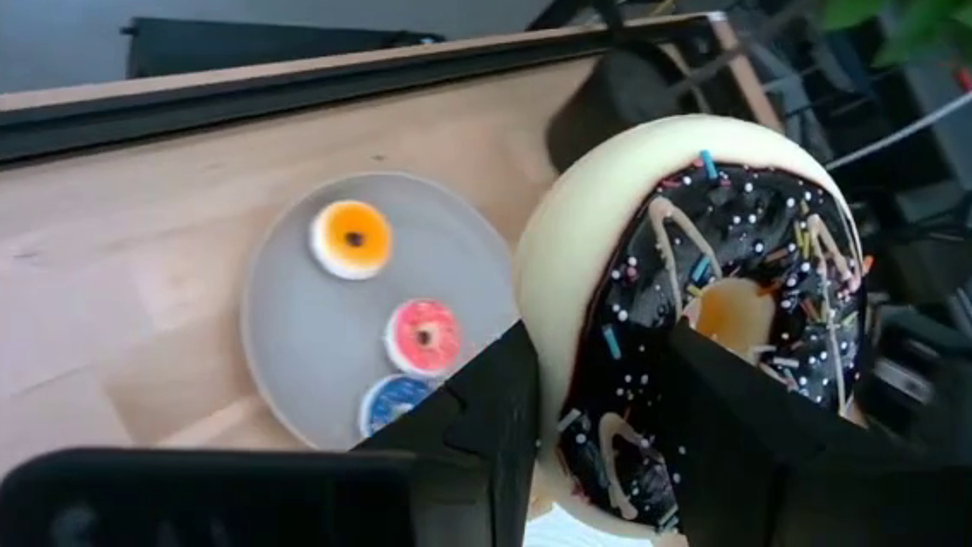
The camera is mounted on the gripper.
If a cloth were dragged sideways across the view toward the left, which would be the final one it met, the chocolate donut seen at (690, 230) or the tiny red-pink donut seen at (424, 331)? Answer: The tiny red-pink donut.
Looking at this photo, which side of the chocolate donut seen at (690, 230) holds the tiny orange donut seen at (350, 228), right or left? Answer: Left.
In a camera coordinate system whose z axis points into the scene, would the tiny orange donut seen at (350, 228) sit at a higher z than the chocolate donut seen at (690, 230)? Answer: Yes.
